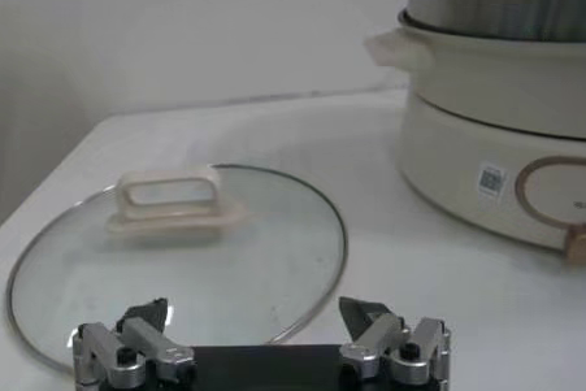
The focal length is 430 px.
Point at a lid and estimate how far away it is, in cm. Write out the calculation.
Location: (218, 238)
Edge pixels: (8, 286), (346, 237)
Size in the image = √((346 - 8)² + (286 - 237)²) = 342 px
Actual size ≈ 28.0 cm
Depth = focal length × actual size / size in the image = 430 × 28.0 / 342 = 35.2 cm
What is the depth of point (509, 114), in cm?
27.9
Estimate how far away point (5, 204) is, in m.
0.833
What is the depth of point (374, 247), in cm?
34.0
